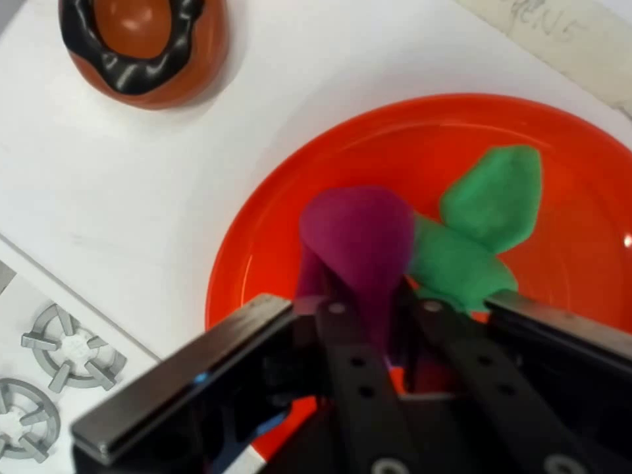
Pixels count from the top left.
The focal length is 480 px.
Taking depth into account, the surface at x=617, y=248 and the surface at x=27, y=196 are 24cm apart.
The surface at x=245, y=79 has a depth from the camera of 19cm.
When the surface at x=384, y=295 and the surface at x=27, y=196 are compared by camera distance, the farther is the surface at x=27, y=196.
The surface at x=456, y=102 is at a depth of 17cm.
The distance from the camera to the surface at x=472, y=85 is 19cm.
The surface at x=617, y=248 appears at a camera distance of 20cm.
